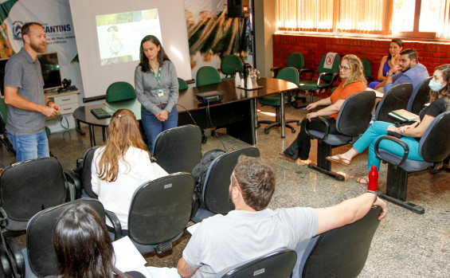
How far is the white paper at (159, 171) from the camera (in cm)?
310.5
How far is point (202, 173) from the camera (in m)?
3.13
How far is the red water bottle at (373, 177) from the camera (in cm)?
370.9
